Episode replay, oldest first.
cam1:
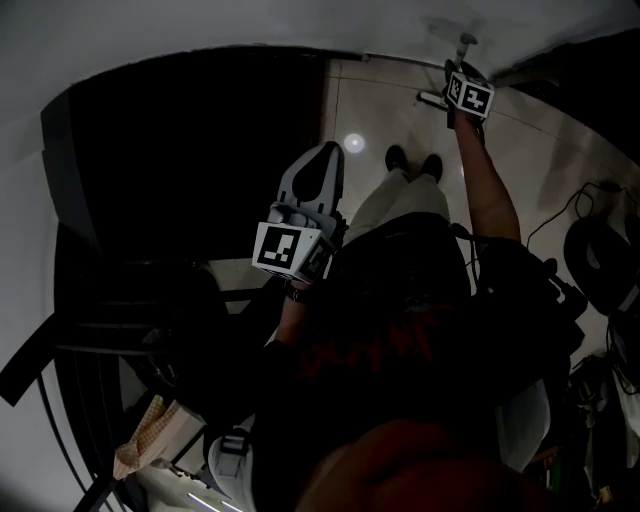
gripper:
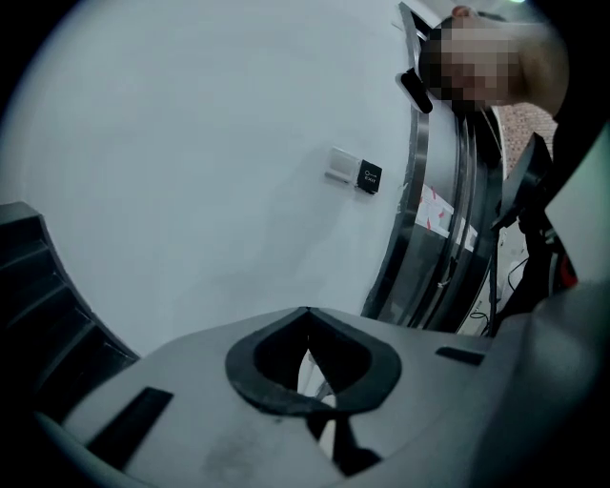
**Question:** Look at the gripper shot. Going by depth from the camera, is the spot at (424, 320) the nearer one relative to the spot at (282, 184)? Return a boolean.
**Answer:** False

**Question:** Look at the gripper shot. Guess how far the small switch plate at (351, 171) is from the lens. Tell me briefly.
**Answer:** Approximately 40.8 cm.

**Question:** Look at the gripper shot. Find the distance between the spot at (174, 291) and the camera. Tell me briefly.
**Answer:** Its depth is about 36.3 cm.

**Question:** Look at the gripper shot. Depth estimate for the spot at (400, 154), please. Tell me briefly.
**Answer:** It's 43.1 cm away.

